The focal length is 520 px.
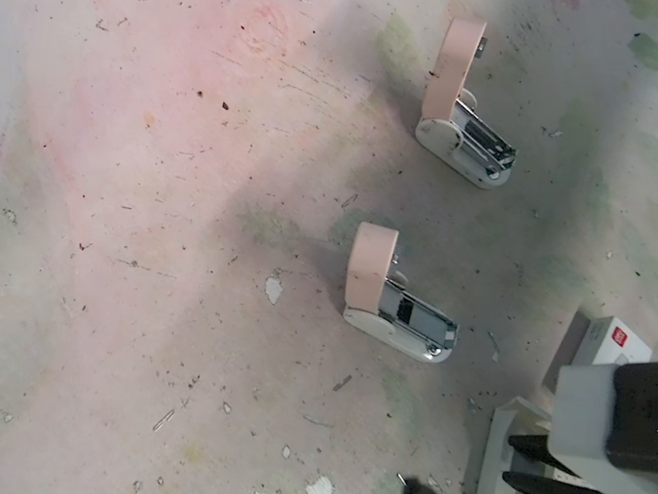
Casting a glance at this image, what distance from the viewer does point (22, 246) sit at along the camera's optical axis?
21.8 cm

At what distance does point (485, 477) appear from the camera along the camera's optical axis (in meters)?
0.318

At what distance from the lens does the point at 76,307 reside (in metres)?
0.227

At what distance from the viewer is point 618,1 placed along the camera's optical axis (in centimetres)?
46.6

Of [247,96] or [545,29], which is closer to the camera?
[247,96]

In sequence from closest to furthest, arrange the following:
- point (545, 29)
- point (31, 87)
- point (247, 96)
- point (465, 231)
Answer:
point (31, 87), point (247, 96), point (465, 231), point (545, 29)

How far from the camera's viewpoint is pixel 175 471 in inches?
9.43

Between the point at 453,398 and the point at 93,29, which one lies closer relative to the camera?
the point at 93,29

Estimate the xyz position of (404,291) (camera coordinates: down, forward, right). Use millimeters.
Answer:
(21, 291, 34)

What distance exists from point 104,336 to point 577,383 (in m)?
0.185

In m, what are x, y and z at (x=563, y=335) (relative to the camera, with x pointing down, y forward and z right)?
(0.048, 0.371, 0.133)

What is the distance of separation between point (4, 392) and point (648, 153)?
0.449 meters

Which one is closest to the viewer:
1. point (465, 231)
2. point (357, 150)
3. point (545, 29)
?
point (357, 150)

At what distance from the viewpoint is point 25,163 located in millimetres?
224

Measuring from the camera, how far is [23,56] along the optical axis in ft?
0.756

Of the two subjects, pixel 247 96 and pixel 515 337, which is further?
pixel 515 337

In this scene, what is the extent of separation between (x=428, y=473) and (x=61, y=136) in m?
0.251

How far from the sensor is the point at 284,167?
0.295 meters

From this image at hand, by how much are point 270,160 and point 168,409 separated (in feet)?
0.436

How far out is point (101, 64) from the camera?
0.250m

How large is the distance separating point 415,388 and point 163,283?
5.86 inches

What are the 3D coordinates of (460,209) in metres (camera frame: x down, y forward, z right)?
(-0.022, 0.351, 0.074)

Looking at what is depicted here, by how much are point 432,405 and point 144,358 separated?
0.526 feet
